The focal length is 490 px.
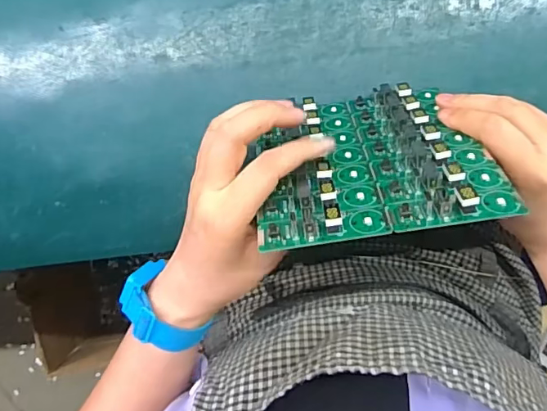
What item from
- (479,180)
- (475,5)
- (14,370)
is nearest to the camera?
(479,180)

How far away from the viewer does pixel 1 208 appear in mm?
377

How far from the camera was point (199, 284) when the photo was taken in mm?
295

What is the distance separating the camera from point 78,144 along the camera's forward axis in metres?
0.37

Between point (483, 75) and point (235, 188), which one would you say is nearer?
point (235, 188)

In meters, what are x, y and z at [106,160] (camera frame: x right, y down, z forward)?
(-0.125, -0.033, 0.372)

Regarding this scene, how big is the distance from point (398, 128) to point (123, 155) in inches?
7.92

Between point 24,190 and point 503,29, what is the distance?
1.231ft

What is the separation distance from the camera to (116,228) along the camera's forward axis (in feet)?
1.23

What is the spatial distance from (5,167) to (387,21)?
1.005 feet

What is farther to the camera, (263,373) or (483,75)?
(483,75)

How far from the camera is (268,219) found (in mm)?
270

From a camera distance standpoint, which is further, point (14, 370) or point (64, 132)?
point (14, 370)

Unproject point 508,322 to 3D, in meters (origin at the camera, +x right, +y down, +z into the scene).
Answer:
(0.224, 0.112, 0.460)

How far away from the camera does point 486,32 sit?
355 millimetres

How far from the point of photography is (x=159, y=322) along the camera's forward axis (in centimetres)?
31.2

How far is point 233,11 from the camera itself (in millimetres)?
363

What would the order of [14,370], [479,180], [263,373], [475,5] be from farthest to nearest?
[14,370] > [475,5] > [263,373] > [479,180]

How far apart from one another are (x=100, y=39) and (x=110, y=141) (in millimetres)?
76

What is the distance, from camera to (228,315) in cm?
45.2

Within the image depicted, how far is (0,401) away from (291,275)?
3.192 feet

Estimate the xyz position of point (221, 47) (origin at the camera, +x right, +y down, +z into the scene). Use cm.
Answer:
(-3.9, -11.7, 36.6)

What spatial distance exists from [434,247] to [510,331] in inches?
4.06
